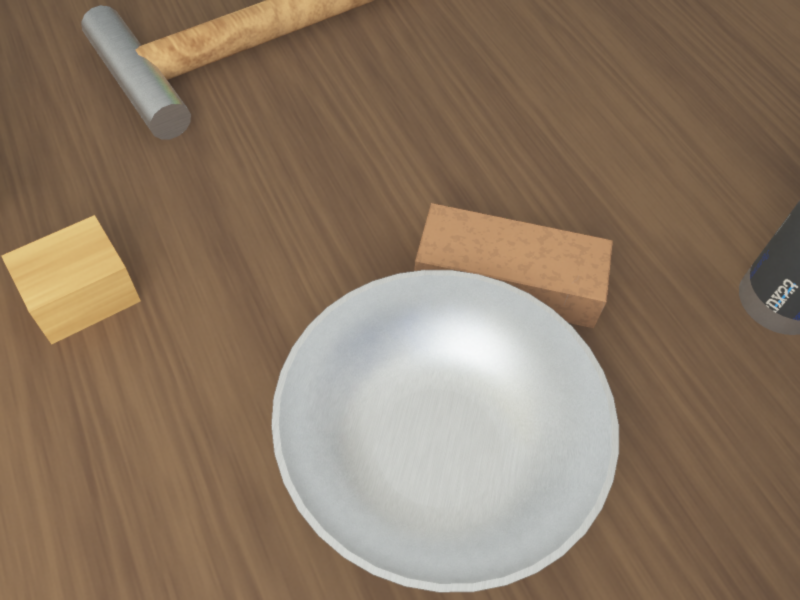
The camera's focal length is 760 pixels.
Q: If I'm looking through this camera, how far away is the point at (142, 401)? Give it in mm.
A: 383mm
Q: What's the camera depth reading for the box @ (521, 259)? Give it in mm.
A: 406mm
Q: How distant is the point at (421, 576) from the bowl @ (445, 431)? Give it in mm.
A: 81mm
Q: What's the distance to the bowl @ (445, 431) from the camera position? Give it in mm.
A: 377mm
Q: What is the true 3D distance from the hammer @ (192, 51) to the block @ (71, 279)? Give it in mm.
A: 192mm
